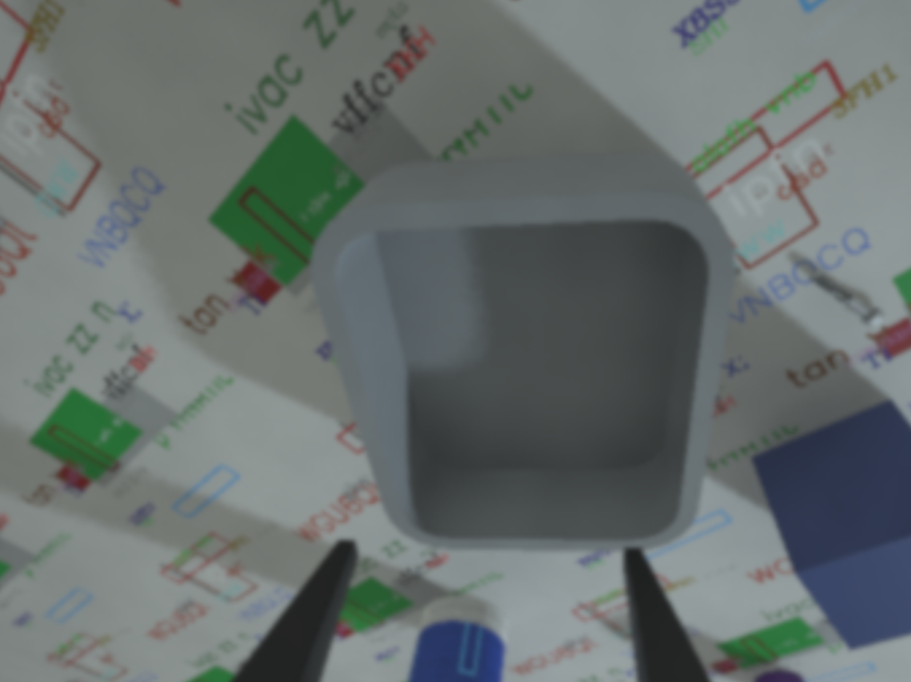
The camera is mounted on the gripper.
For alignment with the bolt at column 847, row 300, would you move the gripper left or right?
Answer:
Right.
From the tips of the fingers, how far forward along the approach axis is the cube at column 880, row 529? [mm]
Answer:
Around 36mm forward.
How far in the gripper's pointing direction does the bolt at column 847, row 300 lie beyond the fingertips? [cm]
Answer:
The bolt at column 847, row 300: 8.3cm.
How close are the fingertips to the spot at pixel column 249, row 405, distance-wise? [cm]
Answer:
Roughly 15.4cm.
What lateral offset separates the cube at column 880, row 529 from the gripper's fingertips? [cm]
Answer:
About 12.7cm to the right, I think.
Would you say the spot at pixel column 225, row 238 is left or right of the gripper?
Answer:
Confirmed: left.
